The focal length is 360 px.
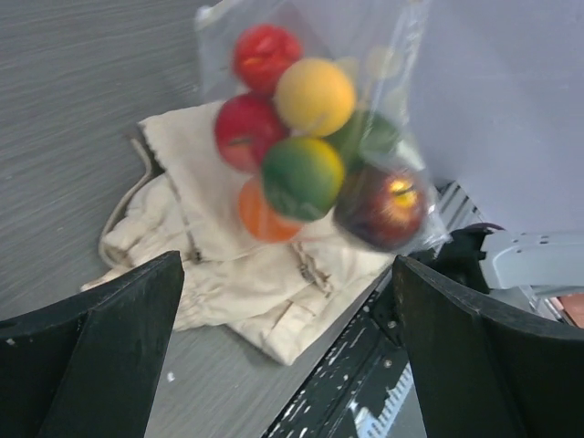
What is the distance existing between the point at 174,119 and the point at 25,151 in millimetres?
166

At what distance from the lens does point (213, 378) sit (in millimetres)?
382

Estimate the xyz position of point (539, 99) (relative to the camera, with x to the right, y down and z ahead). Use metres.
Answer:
(0.421, -0.207, 0.602)

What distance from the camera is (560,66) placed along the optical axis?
563 millimetres

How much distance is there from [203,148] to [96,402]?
0.387 m

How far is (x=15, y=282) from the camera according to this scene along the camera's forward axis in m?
0.326

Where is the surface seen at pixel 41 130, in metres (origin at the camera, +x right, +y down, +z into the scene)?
(-0.273, -0.098, 0.386)

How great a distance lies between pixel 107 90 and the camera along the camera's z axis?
0.442 m

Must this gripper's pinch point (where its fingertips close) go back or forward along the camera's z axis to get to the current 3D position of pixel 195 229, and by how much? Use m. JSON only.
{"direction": "forward", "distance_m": 0.230}

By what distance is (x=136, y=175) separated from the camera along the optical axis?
1.381ft

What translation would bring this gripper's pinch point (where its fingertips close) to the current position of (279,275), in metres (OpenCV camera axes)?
(-0.013, 0.049, 0.284)

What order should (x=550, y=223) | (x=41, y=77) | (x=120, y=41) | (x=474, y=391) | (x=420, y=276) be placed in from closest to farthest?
(x=474, y=391), (x=420, y=276), (x=41, y=77), (x=120, y=41), (x=550, y=223)

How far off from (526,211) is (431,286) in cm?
74.2

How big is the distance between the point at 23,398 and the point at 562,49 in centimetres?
73.9

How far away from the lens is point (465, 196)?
2.540ft

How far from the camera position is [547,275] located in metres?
0.401

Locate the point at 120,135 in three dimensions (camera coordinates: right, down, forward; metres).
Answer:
(-0.207, -0.103, 0.430)

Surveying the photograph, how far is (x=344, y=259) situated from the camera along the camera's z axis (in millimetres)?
487

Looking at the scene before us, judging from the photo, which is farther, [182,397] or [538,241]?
[538,241]

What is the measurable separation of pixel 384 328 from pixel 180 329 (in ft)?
0.951

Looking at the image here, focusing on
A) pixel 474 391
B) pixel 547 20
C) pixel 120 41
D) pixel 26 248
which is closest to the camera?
pixel 474 391

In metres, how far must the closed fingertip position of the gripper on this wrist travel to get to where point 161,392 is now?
0.285

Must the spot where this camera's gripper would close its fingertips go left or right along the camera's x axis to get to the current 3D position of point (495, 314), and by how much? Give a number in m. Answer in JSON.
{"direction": "right", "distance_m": 0.051}

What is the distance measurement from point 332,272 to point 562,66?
1.646ft

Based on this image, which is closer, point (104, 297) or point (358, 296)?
point (104, 297)

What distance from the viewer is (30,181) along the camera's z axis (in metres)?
0.362

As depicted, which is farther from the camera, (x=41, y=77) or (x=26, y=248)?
(x=41, y=77)
